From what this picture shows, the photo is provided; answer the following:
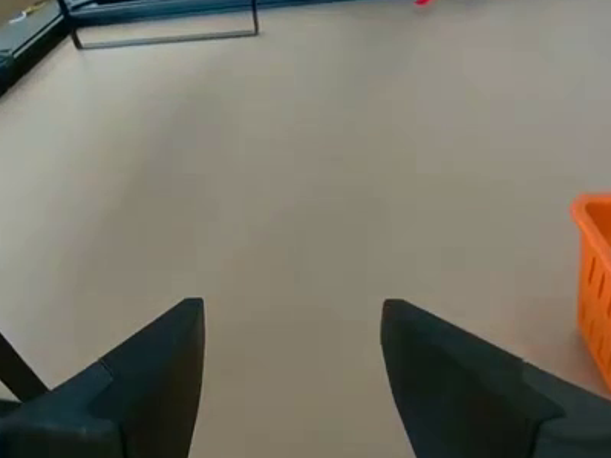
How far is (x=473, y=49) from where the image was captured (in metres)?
0.400

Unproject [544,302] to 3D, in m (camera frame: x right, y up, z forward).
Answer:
(0.101, -0.032, 0.224)

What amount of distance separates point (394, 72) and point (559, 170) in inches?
5.98

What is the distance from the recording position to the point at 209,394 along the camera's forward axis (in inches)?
7.99

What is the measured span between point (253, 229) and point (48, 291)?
11.7 cm

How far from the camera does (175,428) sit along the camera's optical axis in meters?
0.078

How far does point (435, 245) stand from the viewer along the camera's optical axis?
0.254 meters

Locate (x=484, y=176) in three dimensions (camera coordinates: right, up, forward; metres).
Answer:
(0.098, 0.029, 0.289)

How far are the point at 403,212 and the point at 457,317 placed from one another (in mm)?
71

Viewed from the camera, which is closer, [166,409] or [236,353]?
[166,409]

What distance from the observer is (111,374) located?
0.221ft

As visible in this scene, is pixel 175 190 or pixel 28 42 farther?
pixel 28 42

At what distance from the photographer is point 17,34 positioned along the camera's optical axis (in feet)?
1.680

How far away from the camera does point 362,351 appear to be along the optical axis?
0.213 meters

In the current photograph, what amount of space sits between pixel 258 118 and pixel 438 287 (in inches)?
7.55

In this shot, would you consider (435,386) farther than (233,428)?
No

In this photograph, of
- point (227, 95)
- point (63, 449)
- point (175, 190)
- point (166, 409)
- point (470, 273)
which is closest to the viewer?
point (63, 449)

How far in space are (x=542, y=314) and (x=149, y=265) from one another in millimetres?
189

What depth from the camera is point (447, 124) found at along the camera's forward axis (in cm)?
33.1

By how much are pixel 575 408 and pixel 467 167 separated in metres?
0.245

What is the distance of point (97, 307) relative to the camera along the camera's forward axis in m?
0.243

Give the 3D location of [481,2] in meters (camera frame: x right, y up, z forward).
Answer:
(0.156, 0.203, 0.464)

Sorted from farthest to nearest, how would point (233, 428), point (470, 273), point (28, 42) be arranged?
point (28, 42) → point (470, 273) → point (233, 428)
